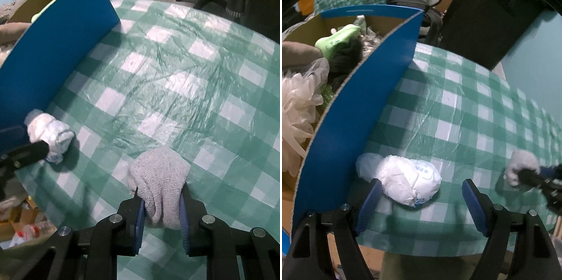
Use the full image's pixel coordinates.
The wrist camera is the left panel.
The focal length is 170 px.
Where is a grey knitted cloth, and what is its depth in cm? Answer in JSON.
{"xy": [161, 178], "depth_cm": 10.6}
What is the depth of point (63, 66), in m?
0.20
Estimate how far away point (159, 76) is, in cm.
19.1
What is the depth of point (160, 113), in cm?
18.3
